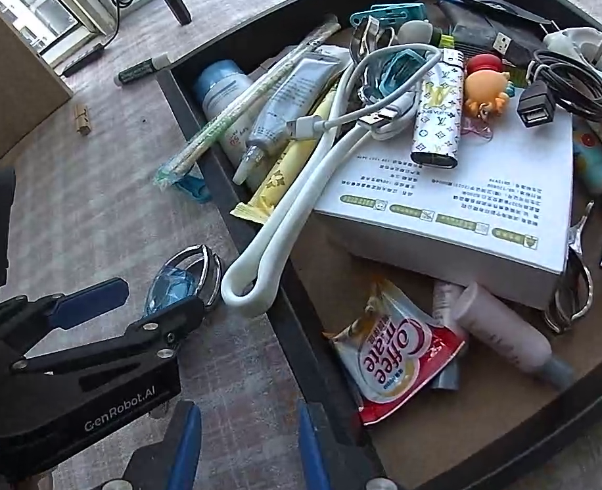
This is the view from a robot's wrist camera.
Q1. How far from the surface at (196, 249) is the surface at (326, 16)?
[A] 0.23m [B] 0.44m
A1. A

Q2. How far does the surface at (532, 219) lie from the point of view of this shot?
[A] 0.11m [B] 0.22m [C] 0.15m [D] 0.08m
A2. C

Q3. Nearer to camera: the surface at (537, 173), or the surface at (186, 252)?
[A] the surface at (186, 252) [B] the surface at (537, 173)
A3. B

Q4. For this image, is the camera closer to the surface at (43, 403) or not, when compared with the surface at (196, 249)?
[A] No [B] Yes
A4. B

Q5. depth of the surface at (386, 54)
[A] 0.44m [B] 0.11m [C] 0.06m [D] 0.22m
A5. D

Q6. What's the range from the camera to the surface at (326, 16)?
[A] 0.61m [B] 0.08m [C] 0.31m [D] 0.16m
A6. C

